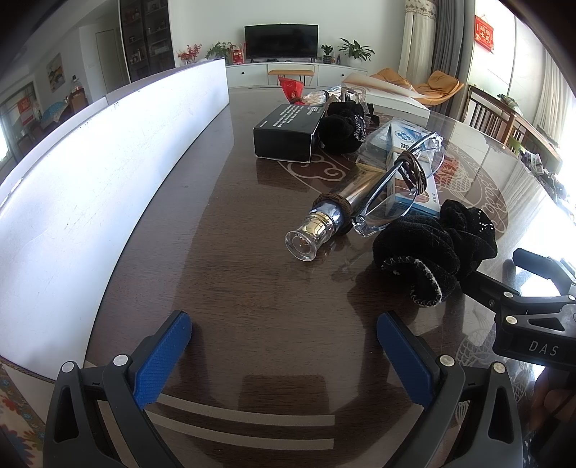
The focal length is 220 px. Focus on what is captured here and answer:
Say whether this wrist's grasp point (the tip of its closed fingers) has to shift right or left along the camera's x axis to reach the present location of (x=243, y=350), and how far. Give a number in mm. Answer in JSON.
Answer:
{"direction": "left", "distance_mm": 20}

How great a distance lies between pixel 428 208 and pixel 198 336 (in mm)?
177

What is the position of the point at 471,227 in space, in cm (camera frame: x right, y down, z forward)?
(13.0, -1.5, 11.0)

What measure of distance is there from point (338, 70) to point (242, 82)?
1.199 metres

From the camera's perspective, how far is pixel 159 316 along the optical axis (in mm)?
116

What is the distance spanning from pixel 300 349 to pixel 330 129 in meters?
0.200

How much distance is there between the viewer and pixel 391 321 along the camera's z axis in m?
0.094

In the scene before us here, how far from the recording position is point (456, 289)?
122mm

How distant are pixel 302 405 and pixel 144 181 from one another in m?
0.208

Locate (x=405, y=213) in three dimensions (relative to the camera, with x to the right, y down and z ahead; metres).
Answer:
(0.088, -0.026, 0.139)

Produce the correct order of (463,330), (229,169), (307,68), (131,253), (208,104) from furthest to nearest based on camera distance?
(307,68), (208,104), (229,169), (131,253), (463,330)

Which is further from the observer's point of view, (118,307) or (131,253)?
(131,253)

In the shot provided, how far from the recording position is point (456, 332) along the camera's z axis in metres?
0.104

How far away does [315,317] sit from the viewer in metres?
0.117

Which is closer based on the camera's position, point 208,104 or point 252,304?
point 252,304

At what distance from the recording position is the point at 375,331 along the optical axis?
0.363 ft

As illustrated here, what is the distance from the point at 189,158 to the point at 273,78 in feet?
9.018

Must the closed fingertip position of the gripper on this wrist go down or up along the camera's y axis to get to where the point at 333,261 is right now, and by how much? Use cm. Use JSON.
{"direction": "up", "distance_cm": 2.7}

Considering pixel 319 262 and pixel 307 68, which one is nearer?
pixel 319 262

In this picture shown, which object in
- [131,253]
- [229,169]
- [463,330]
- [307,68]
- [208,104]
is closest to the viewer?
[463,330]

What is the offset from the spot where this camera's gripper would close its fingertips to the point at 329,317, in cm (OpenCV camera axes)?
(2.6, 0.3, -1.4)

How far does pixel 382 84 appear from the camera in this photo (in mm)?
389

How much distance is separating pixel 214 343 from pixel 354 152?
0.228 m

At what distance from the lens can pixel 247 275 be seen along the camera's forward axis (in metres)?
0.134

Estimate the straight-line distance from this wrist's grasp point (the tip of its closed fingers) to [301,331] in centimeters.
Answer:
2.3

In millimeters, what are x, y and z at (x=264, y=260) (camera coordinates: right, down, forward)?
(-11, 7, 141)

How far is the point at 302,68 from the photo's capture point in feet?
6.553
